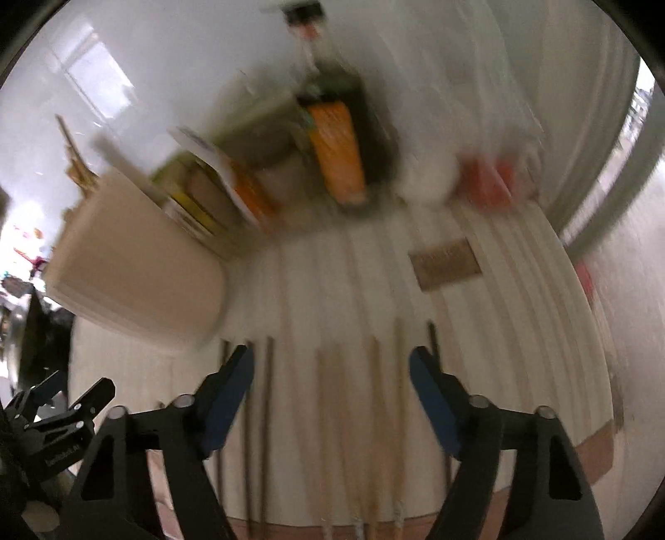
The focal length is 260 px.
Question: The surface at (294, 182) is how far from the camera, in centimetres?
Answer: 23 cm.

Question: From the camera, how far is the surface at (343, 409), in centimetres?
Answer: 21 cm.

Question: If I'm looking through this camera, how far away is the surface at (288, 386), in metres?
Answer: 0.23 m.

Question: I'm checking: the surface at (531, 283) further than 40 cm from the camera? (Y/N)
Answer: N.

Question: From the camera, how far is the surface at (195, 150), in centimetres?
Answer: 18 cm.

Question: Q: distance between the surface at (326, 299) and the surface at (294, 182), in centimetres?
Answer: 12 cm.

